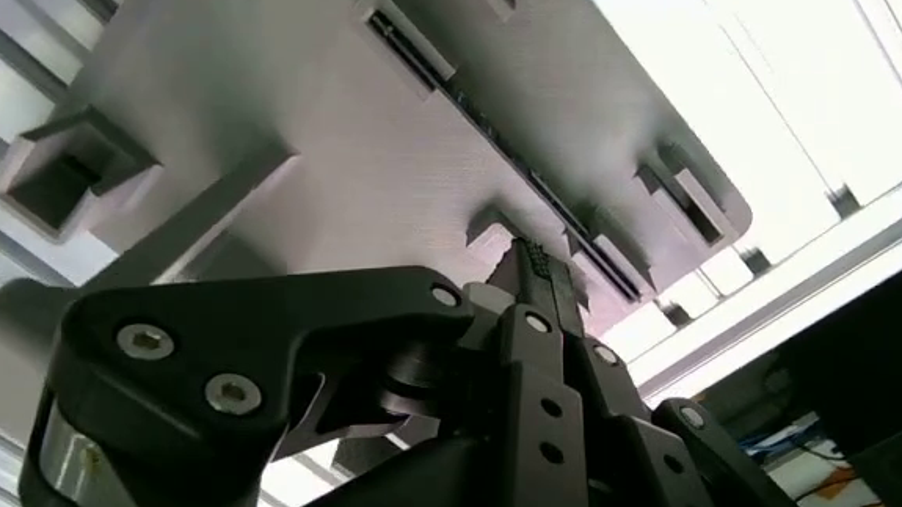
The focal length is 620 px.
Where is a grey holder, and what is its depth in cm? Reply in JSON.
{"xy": [74, 171], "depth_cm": 23.2}
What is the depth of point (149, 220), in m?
0.26
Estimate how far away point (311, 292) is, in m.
0.10
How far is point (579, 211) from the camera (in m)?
0.24
